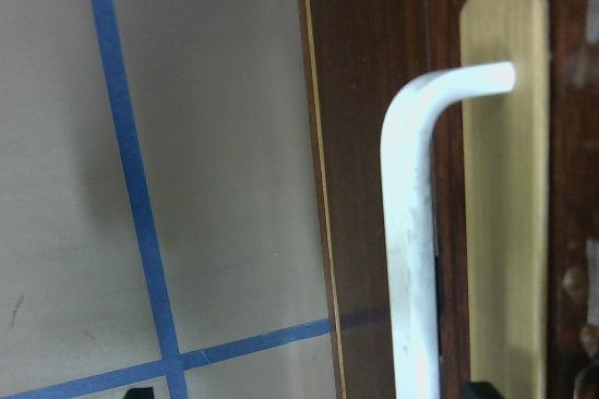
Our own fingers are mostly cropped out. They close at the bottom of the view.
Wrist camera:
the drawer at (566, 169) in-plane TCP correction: 0.057 m to the right / 0.072 m up
